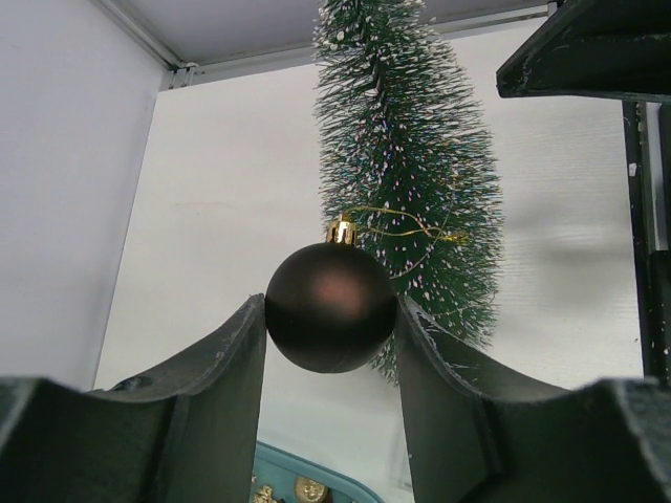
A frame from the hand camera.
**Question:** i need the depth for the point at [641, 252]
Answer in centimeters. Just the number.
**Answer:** 41.7

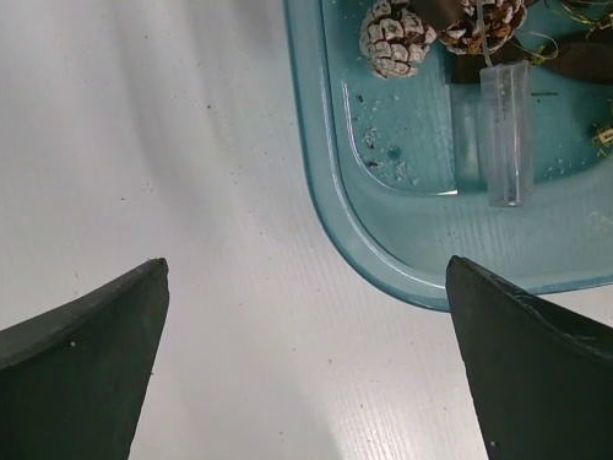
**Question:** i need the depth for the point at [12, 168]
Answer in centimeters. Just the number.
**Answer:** 25.7

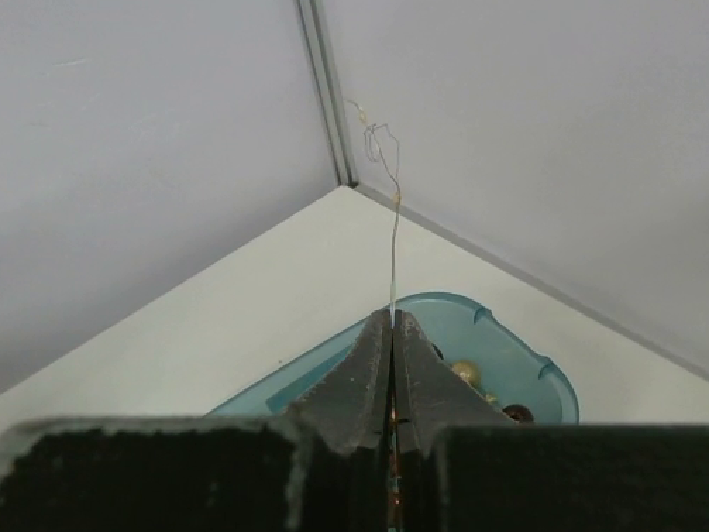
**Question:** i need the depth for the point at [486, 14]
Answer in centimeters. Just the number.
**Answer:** 57.4

